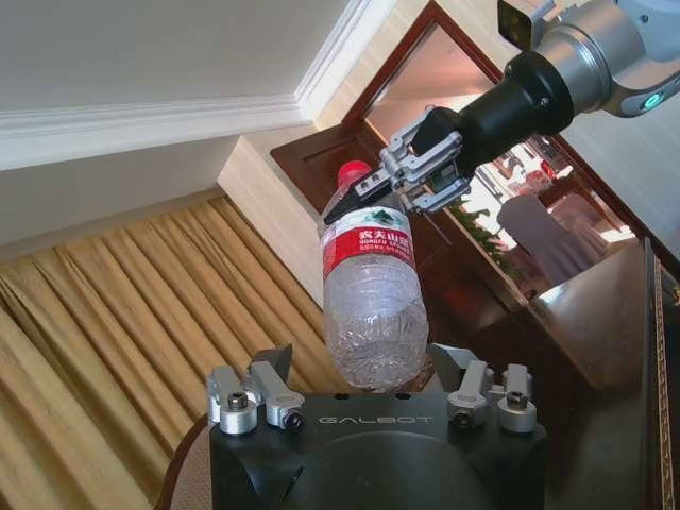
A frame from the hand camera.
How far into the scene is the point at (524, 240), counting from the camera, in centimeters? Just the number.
254.6
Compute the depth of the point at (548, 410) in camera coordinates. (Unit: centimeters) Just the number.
46.6
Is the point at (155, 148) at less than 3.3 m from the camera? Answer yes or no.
Yes.
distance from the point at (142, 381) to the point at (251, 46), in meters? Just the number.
1.859
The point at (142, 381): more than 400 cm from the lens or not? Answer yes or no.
No.
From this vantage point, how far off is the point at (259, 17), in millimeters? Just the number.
1993
